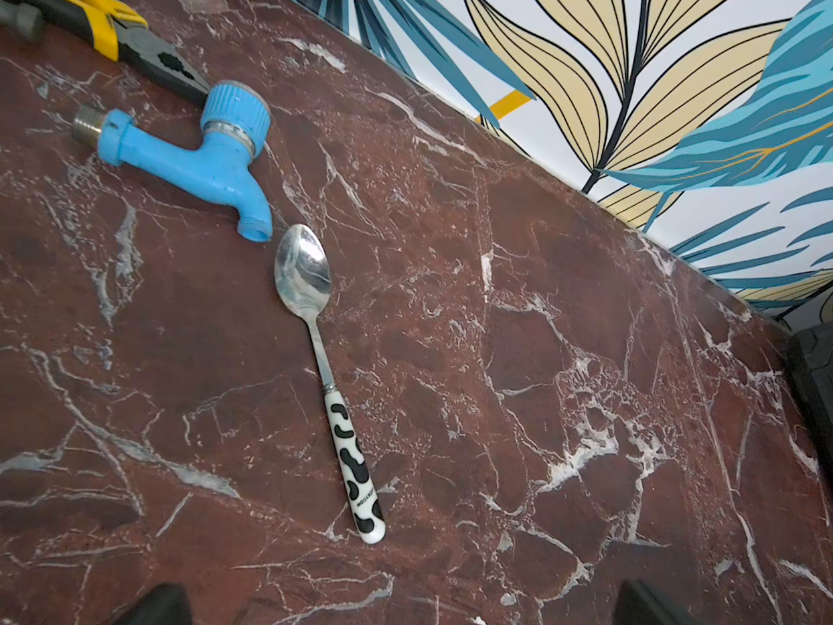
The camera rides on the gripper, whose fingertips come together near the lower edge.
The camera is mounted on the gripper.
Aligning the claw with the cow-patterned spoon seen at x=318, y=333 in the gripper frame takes 2.0 in to the left and 1.3 in down.
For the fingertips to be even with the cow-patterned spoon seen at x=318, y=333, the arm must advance 7.6 in.
